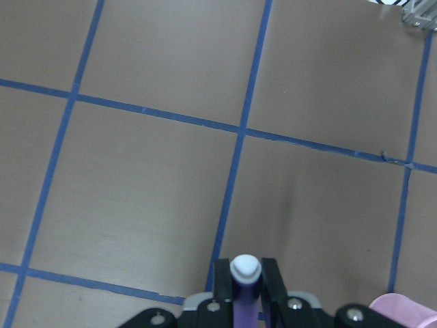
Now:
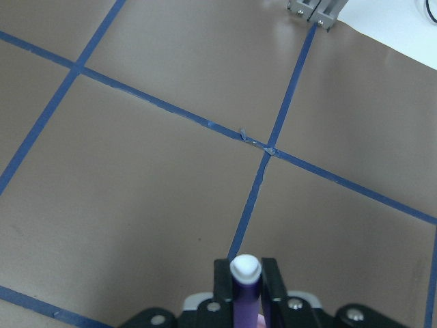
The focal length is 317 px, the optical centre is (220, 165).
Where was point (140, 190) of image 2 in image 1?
[316, 221]
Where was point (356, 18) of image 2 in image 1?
out of view
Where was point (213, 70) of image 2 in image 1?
[348, 103]
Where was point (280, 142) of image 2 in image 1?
[416, 156]
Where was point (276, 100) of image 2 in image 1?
[406, 118]
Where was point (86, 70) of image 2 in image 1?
[249, 130]
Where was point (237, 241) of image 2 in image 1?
[397, 247]
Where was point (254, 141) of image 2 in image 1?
[395, 160]
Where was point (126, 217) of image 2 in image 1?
[312, 244]
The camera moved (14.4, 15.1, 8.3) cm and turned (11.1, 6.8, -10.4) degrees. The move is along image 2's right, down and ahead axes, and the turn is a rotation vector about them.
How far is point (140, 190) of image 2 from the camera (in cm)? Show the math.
Same point in image 1: (316, 221)
Lens distortion: small
Without the rotation = (316, 221) rotated by (-11.1, -6.8, 10.4) degrees = (263, 299)
Parallax in x = 263 − 140 = 123 px
Pixels from centre = 263 − 220 = 43 px
Depth = (focal length × move right − pixels from centre × move ahead) / parallax = (317 × 14.4 − 43 × 8.3) / 123 = (4564.8 − 356.9) / 123 = 4207.9 / 123 = 34.2 cm
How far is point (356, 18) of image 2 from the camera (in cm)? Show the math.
Same point in image 1: out of view, so can't triangulate
Depth ≈ 57.4 cm
